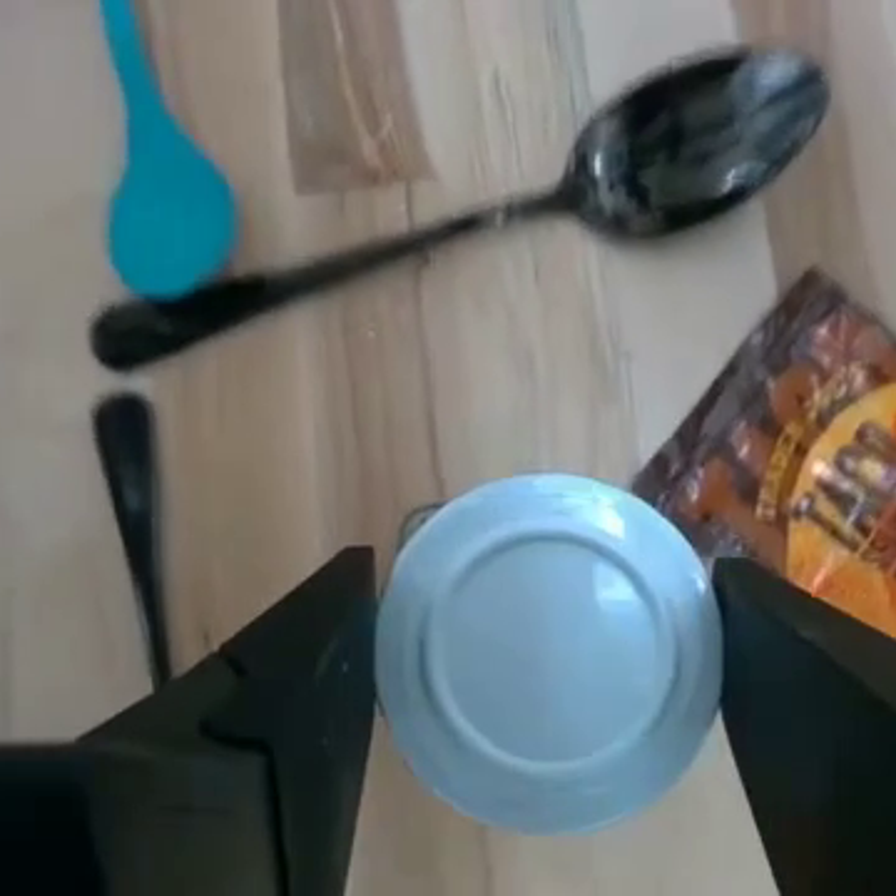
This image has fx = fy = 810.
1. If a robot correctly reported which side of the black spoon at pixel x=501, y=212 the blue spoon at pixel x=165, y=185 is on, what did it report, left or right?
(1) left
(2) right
(1)
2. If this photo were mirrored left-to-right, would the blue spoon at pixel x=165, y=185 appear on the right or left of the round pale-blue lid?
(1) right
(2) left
(1)
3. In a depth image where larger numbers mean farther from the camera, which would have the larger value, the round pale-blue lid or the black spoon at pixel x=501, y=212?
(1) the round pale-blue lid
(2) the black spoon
(2)
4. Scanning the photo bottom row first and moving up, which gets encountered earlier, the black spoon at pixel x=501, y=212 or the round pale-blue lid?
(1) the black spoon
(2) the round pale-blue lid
(2)
